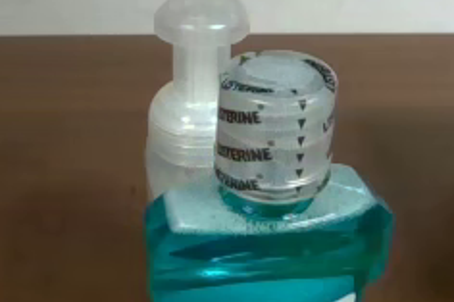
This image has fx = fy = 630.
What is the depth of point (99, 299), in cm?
32.4
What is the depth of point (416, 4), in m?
0.611
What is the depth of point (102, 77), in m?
0.541
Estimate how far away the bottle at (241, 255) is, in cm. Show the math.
True size ≈ 7.1 cm
Edge pixels: (149, 257), (387, 253)
Size in the image = √((387 − 149)² + (257 − 253)²) = 238 px
Distance from the camera = focal length × true size / size in the image = 630 × 7.1 / 238 = 18.8 cm
